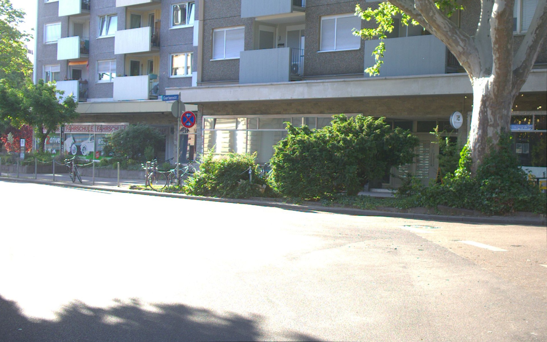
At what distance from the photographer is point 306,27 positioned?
41426mm

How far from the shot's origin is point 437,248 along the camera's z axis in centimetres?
1527

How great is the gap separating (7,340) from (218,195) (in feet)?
76.8

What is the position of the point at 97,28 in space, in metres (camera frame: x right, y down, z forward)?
(-11.48, -9.06, 64.16)

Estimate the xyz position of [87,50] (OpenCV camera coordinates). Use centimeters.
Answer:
(-1154, -726, 6098)

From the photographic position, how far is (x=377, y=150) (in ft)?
86.0

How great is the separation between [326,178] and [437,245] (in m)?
11.5

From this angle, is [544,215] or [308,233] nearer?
[308,233]

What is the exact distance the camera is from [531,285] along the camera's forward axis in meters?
11.6

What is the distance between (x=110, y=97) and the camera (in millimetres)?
60238

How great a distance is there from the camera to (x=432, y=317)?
931cm

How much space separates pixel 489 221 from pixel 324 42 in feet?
58.4

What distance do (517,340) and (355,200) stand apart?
59.2ft

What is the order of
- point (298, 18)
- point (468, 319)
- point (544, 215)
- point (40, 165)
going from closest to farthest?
point (468, 319), point (544, 215), point (298, 18), point (40, 165)

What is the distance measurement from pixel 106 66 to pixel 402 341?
54.5 meters

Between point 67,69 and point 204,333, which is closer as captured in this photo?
point 204,333

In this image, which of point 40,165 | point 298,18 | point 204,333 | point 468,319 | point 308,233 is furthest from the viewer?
point 40,165

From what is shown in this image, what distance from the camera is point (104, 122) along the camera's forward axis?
6053cm

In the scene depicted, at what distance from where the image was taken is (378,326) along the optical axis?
28.7 ft

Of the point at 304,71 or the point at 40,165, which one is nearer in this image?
the point at 304,71

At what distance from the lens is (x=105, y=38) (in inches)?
2396

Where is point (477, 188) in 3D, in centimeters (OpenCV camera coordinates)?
(490, 50, 2324)

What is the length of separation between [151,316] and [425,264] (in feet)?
17.5
